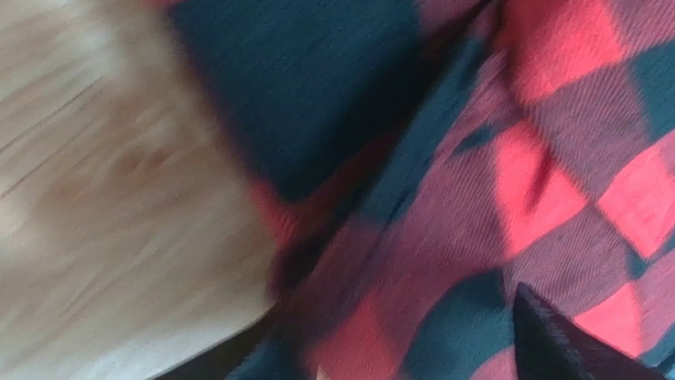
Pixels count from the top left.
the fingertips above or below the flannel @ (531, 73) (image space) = below
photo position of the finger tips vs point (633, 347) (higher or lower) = higher
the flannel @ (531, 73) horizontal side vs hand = right
